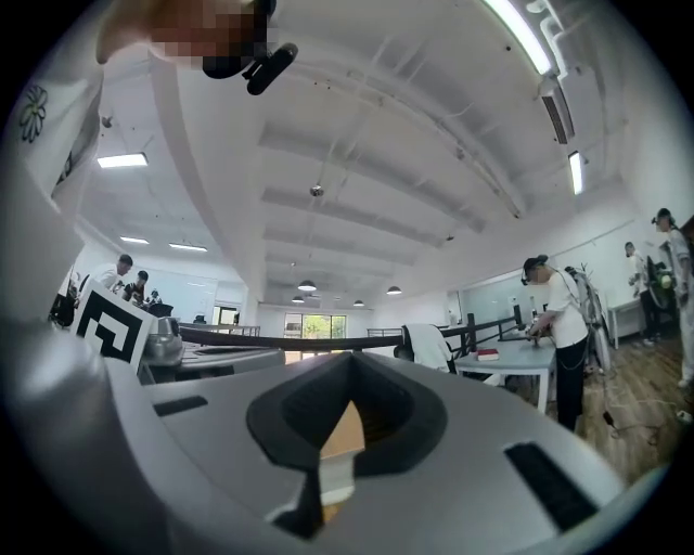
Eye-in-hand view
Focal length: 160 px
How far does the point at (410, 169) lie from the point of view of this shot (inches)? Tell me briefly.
The point at (410, 169) appears at a camera distance of 100.5 inches.
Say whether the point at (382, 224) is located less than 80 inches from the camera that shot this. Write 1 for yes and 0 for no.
0
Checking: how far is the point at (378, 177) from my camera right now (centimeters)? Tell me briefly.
Measured from the camera, the point at (378, 177) is 265.6 centimeters away.
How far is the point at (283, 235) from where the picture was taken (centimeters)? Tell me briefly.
The estimated depth of the point at (283, 235) from the camera is 462.3 centimeters.
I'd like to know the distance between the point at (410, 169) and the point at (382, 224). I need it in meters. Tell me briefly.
Between the point at (410, 169) and the point at (382, 224), the distance is 1.773 meters.
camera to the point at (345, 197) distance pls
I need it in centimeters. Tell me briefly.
Measured from the camera, the point at (345, 197) is 339.3 centimeters away.
